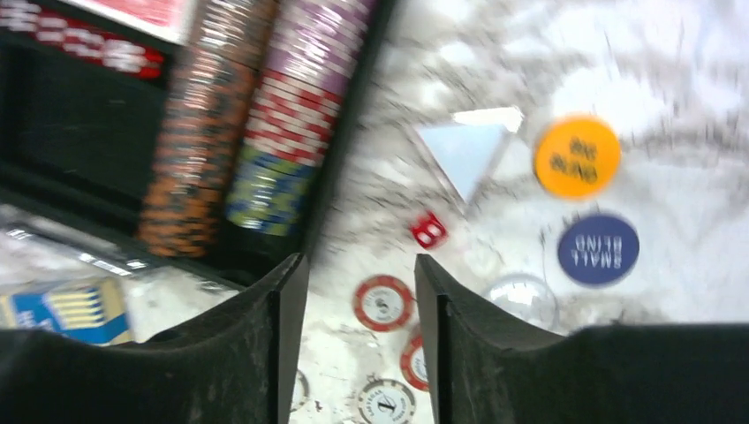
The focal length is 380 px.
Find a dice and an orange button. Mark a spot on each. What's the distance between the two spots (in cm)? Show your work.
Dice: pixel (427, 230), depth ≈ 23.6 cm
Orange button: pixel (578, 154), depth ≈ 22.5 cm
Difference across the image ≈ 9.9 cm
Depth difference = 23.6 - 22.5 = 1.1 cm
Straight-line distance = √(difference across the image² + depth difference²) = √(9.9² + 1.1²) = 10.0 cm
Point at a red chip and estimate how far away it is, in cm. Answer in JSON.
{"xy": [383, 298], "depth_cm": 25.3}
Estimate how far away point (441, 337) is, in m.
0.09
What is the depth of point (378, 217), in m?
0.24
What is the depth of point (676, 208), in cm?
23.1
